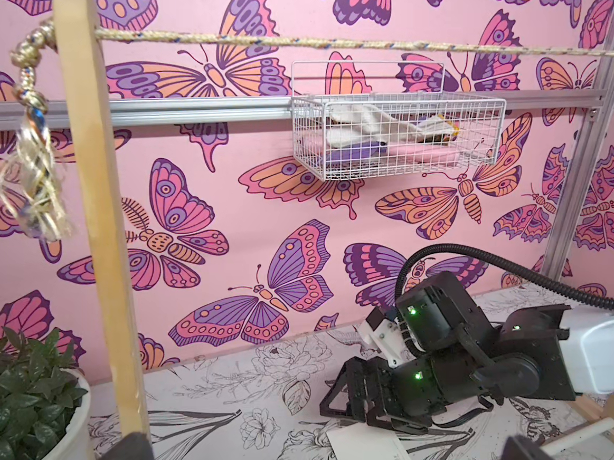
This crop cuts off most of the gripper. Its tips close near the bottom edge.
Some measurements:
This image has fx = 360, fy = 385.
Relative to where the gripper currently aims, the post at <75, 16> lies 9 centimetres to the left and 10 centimetres up.
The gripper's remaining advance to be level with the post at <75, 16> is 9 centimetres.
